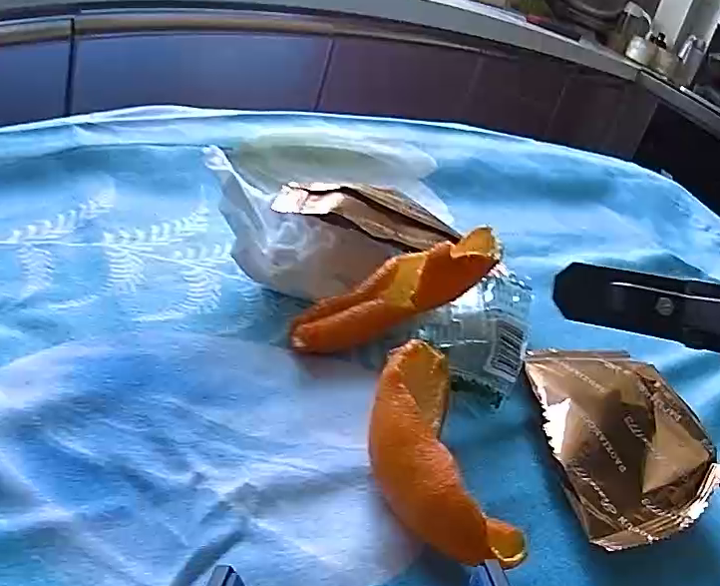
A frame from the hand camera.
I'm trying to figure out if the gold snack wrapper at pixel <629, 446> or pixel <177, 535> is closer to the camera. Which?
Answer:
pixel <177, 535>
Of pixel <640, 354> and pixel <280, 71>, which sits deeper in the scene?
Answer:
pixel <280, 71>
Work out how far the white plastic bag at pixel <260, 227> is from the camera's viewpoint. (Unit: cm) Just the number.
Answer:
24
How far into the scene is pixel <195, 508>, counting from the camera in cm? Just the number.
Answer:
16
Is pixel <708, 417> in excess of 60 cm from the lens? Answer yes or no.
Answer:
no
